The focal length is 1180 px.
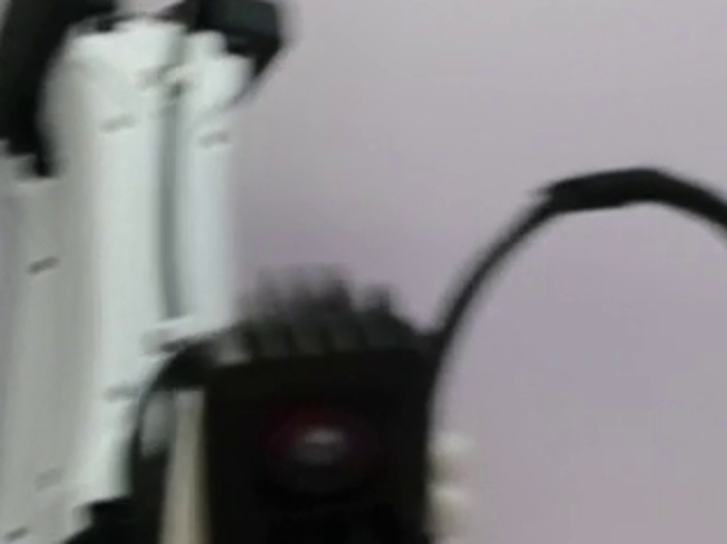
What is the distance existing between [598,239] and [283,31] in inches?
12.18

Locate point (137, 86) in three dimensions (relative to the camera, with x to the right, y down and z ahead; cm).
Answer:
(-7.6, -6.2, 39.5)

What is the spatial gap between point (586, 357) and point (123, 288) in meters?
0.396

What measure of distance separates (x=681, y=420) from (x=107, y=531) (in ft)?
1.522

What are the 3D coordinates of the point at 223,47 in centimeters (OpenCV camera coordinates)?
(-5.0, -8.0, 41.8)

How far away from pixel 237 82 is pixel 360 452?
0.893 ft

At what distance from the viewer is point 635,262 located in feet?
2.256

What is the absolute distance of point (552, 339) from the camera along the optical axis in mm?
700

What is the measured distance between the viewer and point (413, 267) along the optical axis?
691 mm

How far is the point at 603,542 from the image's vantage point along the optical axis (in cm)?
72.9

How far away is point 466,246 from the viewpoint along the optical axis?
688mm

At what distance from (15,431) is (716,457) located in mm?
443

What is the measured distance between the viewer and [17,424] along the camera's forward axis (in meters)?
0.461

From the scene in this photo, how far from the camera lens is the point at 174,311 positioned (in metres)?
0.373

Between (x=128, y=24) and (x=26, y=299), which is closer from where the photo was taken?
(x=128, y=24)

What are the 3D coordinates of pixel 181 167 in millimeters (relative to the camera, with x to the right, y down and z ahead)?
(-60, -34, 392)

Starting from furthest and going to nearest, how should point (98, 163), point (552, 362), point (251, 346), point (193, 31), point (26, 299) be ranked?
point (552, 362) > point (26, 299) > point (193, 31) > point (98, 163) > point (251, 346)

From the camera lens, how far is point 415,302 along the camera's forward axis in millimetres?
695

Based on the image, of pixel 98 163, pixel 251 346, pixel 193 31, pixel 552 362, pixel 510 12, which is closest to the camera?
pixel 251 346

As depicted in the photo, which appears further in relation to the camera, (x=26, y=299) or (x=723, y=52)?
(x=723, y=52)

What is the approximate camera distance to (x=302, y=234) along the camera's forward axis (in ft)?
2.263

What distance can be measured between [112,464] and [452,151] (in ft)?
1.230

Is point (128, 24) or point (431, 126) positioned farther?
point (431, 126)
